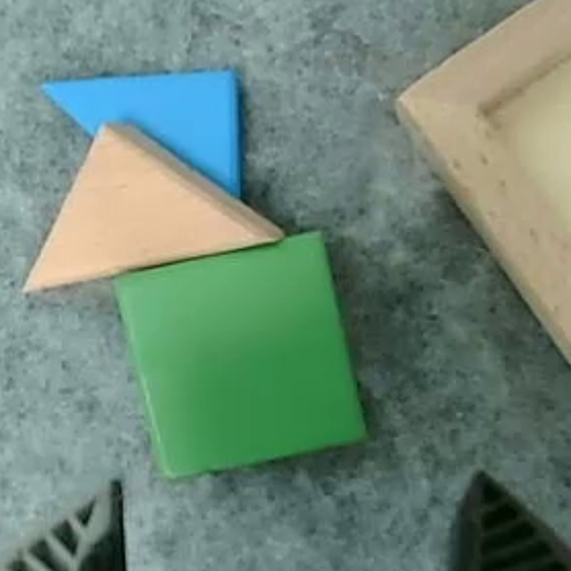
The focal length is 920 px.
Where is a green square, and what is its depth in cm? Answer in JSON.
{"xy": [237, 337], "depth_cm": 13.7}
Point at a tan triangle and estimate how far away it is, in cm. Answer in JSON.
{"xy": [136, 210], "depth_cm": 13.8}
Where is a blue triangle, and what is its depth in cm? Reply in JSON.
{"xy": [187, 111], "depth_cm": 14.5}
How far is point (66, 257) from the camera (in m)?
0.144
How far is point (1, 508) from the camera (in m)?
0.155
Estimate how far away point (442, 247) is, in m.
0.145
